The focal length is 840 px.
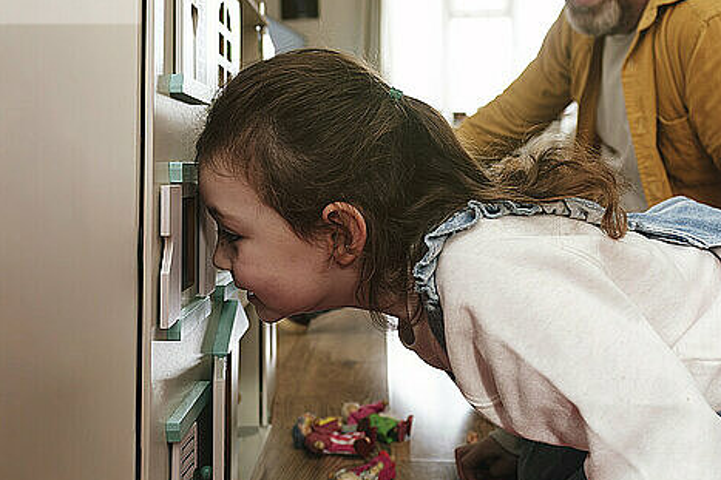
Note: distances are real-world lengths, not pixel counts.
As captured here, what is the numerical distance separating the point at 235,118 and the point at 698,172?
97cm

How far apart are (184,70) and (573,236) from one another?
1.39 feet

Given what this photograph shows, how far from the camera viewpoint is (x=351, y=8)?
17.9 feet

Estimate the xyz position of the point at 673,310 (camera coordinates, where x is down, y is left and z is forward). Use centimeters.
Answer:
(7, -30, 80)

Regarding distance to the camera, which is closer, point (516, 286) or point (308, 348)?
point (516, 286)

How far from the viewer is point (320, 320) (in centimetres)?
297

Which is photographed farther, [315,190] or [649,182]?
[649,182]

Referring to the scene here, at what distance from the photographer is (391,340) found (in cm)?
257

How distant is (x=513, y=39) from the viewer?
18.2ft

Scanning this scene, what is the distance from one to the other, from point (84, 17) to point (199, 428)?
20.1 inches

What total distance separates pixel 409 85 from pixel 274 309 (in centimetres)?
477

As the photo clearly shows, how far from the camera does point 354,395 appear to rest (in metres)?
1.86

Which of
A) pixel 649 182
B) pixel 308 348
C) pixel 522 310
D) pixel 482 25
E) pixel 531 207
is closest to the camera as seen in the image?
pixel 522 310

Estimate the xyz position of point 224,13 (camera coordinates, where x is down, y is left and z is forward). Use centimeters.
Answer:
(-30, 18, 111)

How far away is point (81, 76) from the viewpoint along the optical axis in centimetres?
73

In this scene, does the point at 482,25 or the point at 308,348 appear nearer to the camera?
the point at 308,348

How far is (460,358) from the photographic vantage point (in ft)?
2.39

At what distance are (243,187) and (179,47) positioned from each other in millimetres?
151

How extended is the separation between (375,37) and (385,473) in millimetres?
4433

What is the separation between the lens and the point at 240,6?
127cm

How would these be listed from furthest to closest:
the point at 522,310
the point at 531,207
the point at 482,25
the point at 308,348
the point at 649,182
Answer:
the point at 482,25
the point at 308,348
the point at 649,182
the point at 531,207
the point at 522,310

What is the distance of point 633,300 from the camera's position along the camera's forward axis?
794 mm

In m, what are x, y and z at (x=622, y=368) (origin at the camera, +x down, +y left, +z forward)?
(0.10, -0.21, 0.66)
